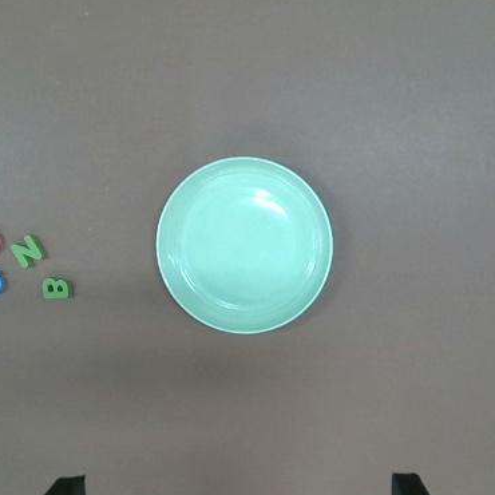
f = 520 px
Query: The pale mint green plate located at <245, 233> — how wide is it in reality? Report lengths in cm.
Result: Around 19.7 cm across.
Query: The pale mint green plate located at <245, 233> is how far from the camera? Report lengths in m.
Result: 0.599 m.
